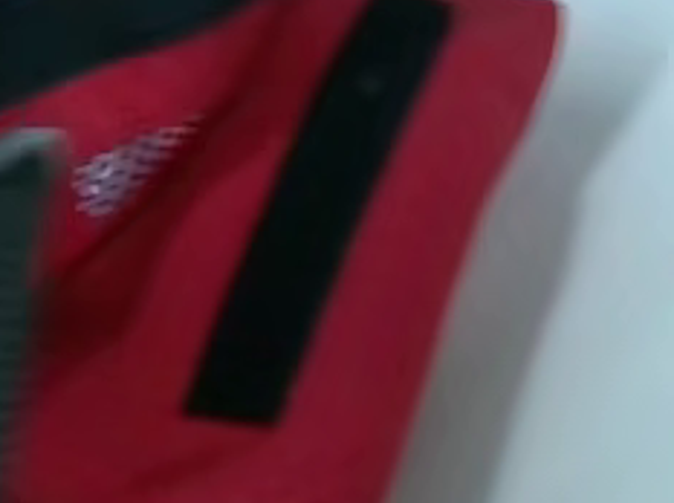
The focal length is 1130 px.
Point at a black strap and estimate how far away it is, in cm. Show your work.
Pixel: (371, 88)
Edges: (272, 189), (357, 226)
Size in pixels = sqrt((357 - 272)^2 + (226 - 189)^2) = 93 px
True size ≈ 2.2 cm
Distance from the camera = focal length * true size / size in pixels = 1130 * 2.2 / 93 = 26.7 cm
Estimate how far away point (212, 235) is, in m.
0.25
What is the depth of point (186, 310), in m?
0.24
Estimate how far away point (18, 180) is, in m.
0.09
